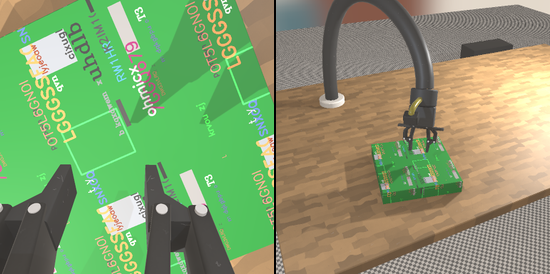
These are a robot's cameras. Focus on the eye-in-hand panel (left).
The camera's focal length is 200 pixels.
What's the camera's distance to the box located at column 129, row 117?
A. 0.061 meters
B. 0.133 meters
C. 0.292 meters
B.
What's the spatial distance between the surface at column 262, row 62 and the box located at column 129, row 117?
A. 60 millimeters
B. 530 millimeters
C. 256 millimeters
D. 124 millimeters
D.
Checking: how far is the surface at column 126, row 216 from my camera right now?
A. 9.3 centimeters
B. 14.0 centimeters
B.
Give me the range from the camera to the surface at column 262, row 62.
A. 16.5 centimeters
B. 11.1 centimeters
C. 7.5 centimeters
A.
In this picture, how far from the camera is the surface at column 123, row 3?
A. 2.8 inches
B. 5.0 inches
B.
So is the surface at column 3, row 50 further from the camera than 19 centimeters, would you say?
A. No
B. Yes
A.
